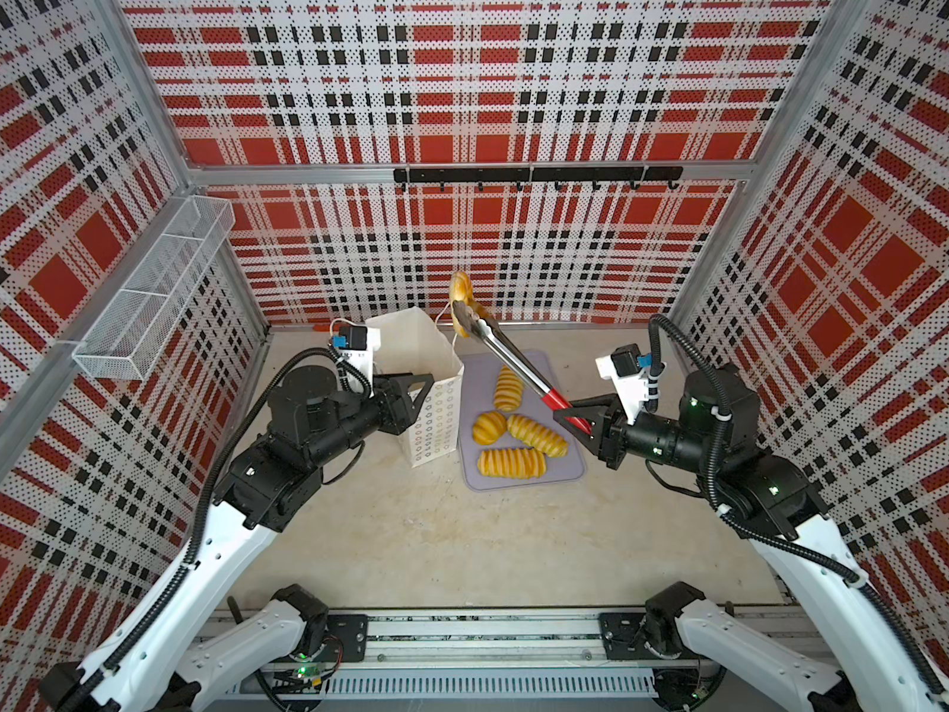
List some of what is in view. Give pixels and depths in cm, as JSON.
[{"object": "long ridged bread loaf", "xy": [537, 436], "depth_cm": 95.3}, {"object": "round striped bun", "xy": [489, 426], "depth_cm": 97.8}, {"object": "bottom ridged bread loaf", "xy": [496, 463], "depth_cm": 91.9}, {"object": "white wire mesh basket", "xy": [127, 339], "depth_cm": 69.6}, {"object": "aluminium base rail", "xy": [406, 655], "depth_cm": 74.1}]
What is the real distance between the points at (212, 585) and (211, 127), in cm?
84.5
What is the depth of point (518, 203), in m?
1.001
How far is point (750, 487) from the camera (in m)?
0.435
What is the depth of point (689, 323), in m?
1.196
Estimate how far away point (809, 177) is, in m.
0.806
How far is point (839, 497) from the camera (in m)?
0.750
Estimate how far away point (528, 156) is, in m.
0.906
